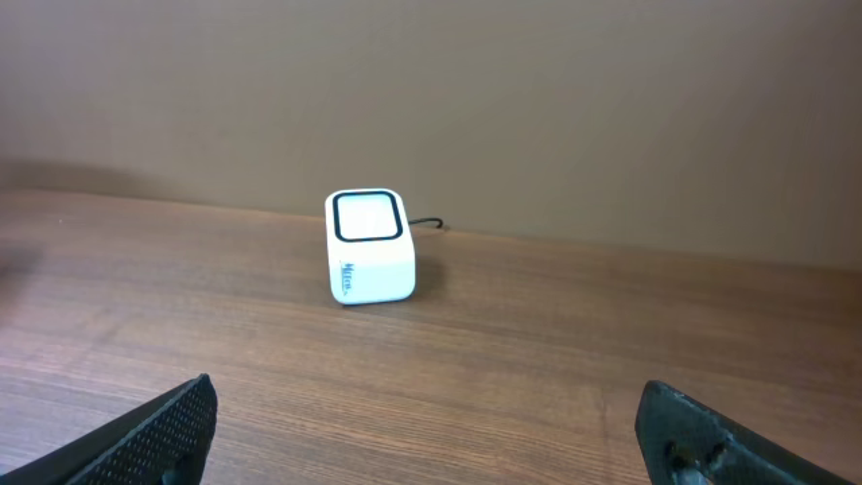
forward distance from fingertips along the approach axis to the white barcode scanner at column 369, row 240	35.3 centimetres.
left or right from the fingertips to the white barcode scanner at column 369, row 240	Left.
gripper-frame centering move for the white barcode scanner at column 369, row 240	Left: 6.3 centimetres, then down: 12.2 centimetres.
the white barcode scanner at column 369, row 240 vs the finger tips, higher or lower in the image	Higher.
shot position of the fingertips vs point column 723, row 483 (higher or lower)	Higher.
